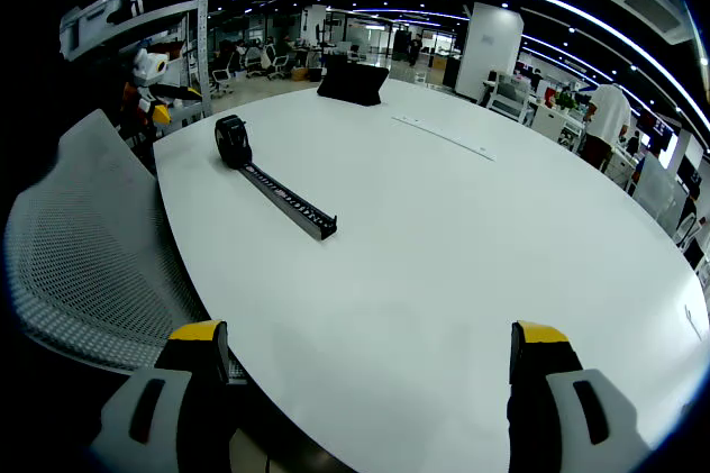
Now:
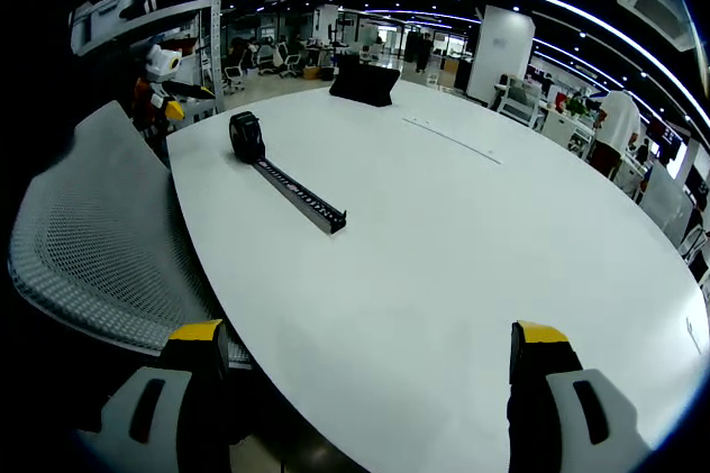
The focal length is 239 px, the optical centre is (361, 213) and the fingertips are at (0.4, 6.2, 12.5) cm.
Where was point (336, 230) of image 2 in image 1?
[327, 236]
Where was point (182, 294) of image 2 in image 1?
[171, 311]
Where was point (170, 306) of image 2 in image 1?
[158, 324]
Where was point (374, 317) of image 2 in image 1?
[370, 323]
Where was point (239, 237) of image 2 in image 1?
[227, 246]
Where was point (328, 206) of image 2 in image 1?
[318, 211]
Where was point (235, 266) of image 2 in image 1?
[223, 277]
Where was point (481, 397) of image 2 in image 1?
[480, 396]
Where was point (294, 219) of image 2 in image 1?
[283, 225]
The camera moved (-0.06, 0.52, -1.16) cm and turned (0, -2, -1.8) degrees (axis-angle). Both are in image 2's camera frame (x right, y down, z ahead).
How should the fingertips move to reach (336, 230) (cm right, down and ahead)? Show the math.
In image 1: (327, 236)
Lens distortion: small
Without the rotation = (327, 236) rotated by (0, 2, 1.8) degrees = (335, 235)
Parallax in y = 235 - 230 = 5 px, too small to triangulate
Depth by eye ~ 29.2 cm
Right of the camera = (x - centre x) * depth / focal length = (336 - 361) * 29.2 / 239 = -3.1 cm
Down from the camera = (y - centre y) * depth / focal length = (230 - 213) * 29.2 / 239 = 2.1 cm
From the fingertips = (right, down, depth) - fingertips = (-3.1, 2.1, 29.2) - (0.4, 6.2, 12.5) = (-3.5, -4.1, 16.7) cm
Between the fingers? no
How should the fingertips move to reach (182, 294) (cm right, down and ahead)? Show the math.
In image 1: (171, 311)
Lens distortion: too large to triangulate
Depth by eye ~ 19.8 cm
Right of the camera ~ -19.9 cm
Down from the camera ~ 9.0 cm
From the fingertips = (right, down, depth) - fingertips = (-19.9, 9.0, 19.8) - (0.4, 6.2, 12.5) = (-20.3, 2.8, 7.3) cm
Between the fingers? no
